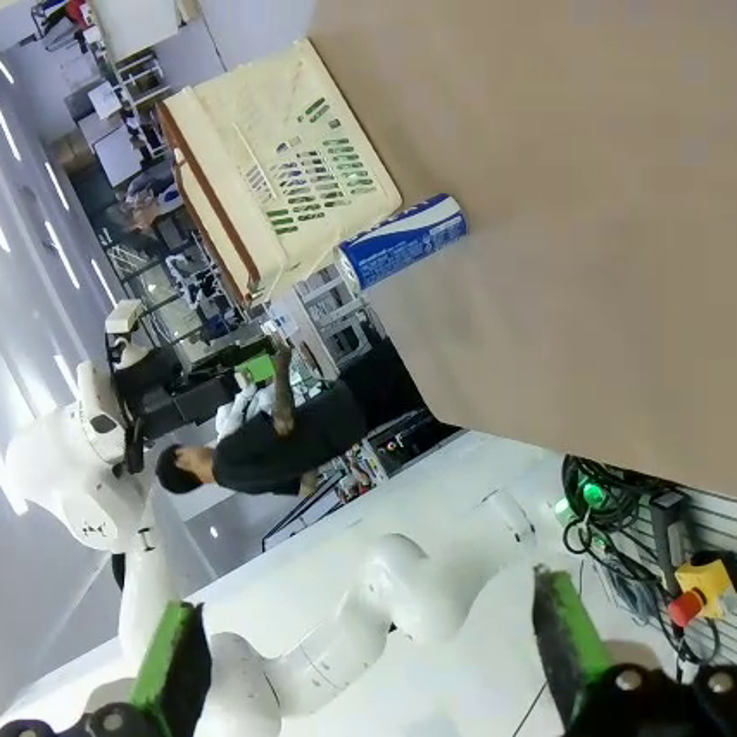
[request] At what distance from the camera does the blue can appear?
[reply] 580 mm
[request] What would you say the width of the blue can is?
[reply] 48 mm
[request] Depth to the basket, please.
[reply] 673 mm
